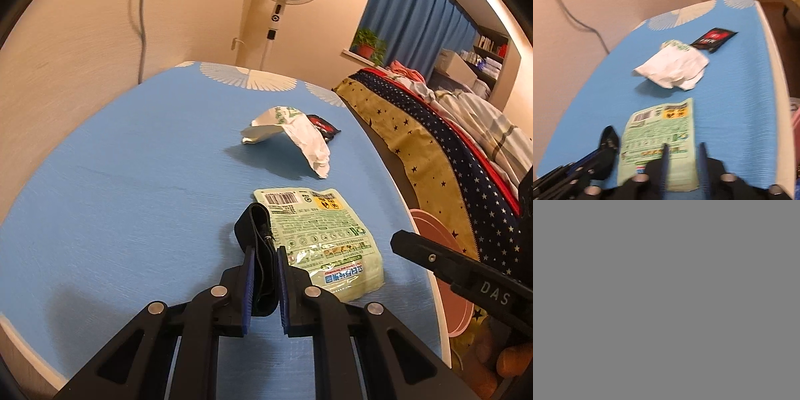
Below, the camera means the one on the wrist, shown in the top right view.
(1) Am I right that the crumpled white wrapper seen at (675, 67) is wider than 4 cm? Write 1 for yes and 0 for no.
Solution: 1
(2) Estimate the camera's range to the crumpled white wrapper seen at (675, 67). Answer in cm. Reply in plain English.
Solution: The z-distance from the camera to the crumpled white wrapper seen at (675, 67) is 22.4 cm.
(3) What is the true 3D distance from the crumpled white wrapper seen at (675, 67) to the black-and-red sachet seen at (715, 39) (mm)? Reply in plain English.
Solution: Going straight from the crumpled white wrapper seen at (675, 67) to the black-and-red sachet seen at (715, 39) covers 117 mm.
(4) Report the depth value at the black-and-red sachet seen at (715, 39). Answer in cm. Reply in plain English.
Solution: The distance from the camera to the black-and-red sachet seen at (715, 39) is 27.7 cm.
